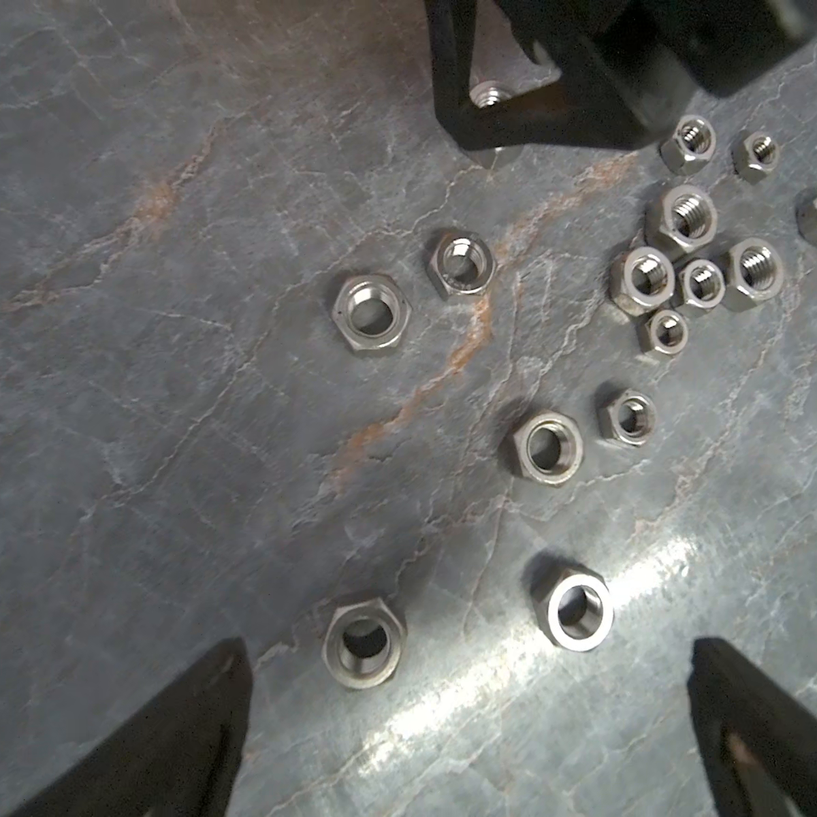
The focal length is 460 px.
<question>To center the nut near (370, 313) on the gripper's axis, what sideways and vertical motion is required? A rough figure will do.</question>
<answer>Go 3 centimeters left and 4 centimeters up.</answer>
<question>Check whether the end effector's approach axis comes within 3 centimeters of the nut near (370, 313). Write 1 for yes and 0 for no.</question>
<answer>0</answer>
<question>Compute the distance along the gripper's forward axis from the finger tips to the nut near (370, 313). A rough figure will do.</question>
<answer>Looks like 10 centimeters.</answer>
